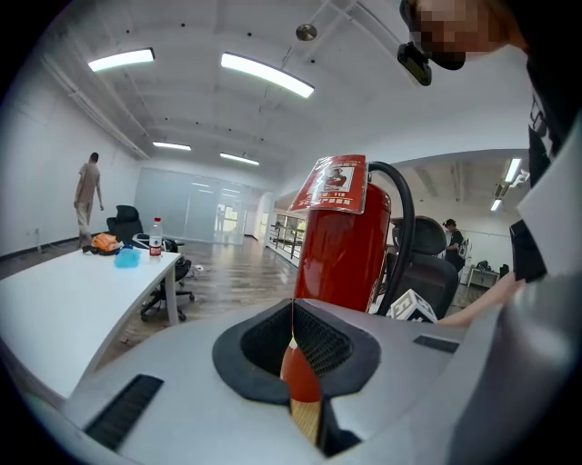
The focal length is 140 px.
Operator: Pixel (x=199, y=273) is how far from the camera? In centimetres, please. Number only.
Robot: 208.6
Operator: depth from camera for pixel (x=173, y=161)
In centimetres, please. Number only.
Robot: 359.9
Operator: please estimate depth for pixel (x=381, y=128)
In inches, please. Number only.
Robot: 66.1
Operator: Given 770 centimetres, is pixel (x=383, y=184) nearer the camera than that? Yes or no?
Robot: yes
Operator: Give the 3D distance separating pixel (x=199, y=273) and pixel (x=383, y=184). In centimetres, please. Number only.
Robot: 640.5
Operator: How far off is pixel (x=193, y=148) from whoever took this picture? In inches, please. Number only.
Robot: 151.5
